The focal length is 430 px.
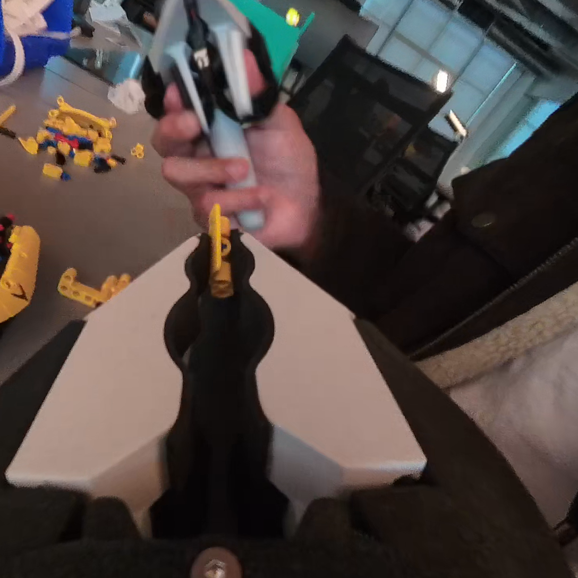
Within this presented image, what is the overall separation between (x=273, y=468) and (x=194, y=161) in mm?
247

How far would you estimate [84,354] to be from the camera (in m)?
0.08

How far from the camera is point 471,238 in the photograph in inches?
13.09

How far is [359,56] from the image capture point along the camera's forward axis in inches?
52.98

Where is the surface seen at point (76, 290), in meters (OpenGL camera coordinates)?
(-0.134, -0.001, -0.250)

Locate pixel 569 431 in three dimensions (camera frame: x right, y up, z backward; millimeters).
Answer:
(146, -75, -256)

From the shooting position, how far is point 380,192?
12.205ft

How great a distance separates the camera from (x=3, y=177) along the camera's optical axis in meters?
0.30

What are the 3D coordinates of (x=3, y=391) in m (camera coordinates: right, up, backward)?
(-0.052, -0.018, -0.071)

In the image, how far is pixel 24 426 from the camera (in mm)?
66

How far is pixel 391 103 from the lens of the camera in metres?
1.27

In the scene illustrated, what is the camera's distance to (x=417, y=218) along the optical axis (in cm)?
376.3

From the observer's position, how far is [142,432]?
0.222ft
